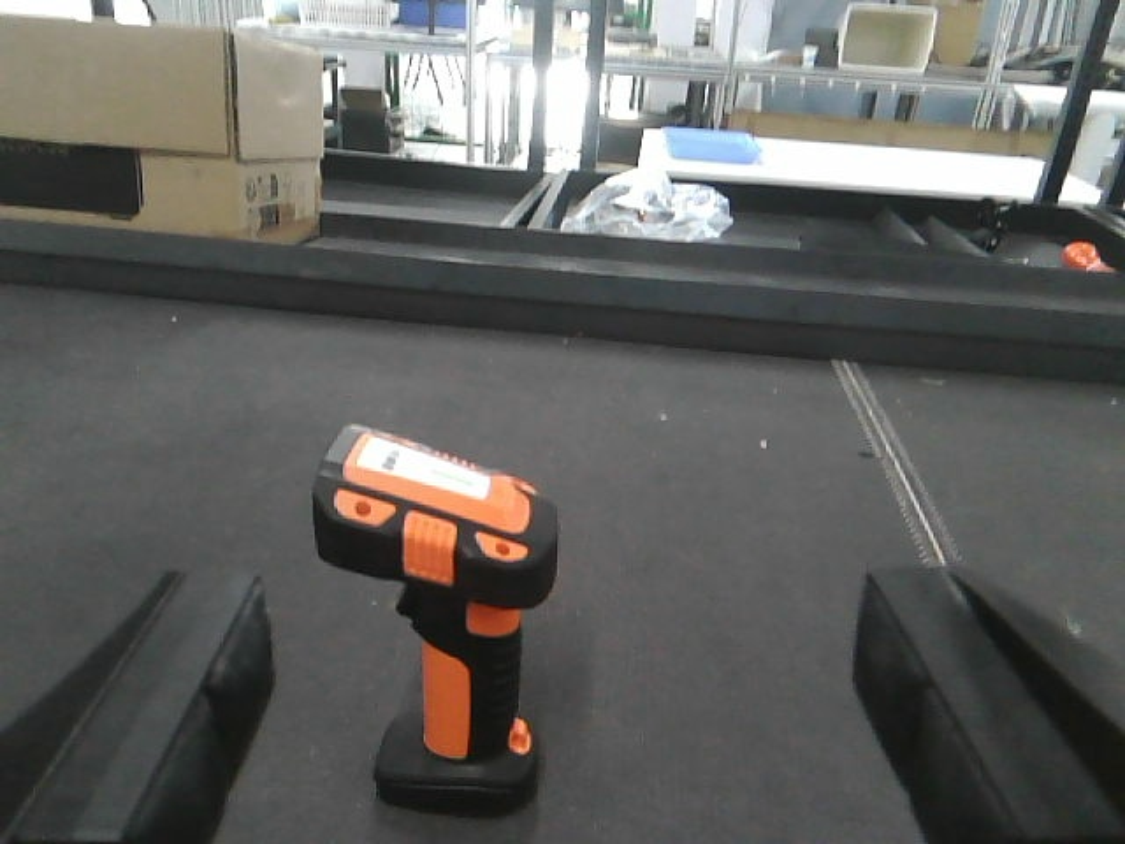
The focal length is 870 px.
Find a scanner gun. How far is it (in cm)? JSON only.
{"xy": [443, 607], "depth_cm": 36.7}
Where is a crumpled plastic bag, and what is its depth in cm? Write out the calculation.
Location: (651, 201)
Endpoints: (585, 198), (730, 210)
Size in the image = sqrt((730 - 585)**2 + (210 - 198)**2) = 145 px
Real size ~ 28.6 cm
Depth = focal length * real size / size in the image = 870 * 28.6 / 145 = 171.6 cm
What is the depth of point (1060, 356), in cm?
92.1
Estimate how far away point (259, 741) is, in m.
0.45
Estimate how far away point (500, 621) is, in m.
0.37
